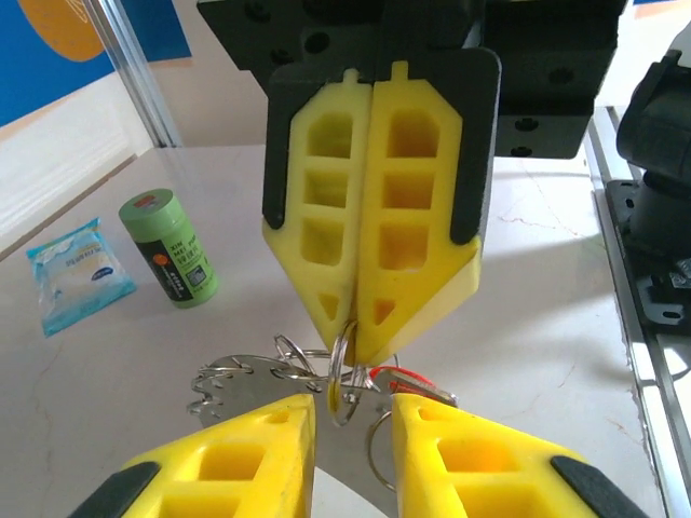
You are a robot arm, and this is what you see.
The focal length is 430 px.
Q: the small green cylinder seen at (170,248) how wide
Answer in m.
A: Approximately 0.049 m.
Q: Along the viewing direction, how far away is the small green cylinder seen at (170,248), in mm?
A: I'd estimate 369 mm.
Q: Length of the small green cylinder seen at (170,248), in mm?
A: About 116 mm.
